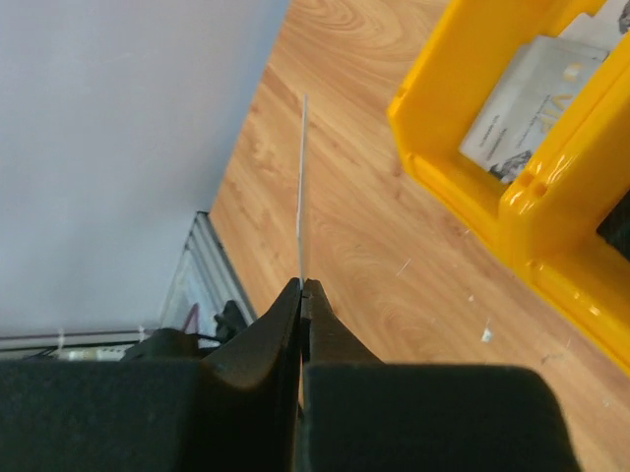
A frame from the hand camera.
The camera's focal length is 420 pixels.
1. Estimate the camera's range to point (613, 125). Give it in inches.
Roughly 7.3 in.
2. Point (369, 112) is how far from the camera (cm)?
Point (369, 112) sits about 42.4 cm away.
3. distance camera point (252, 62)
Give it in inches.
About 24.9 in.
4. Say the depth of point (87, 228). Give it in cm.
About 67.9 cm.
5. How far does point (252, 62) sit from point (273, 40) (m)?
About 0.044 m, straight-line.
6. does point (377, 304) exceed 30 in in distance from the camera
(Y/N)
N
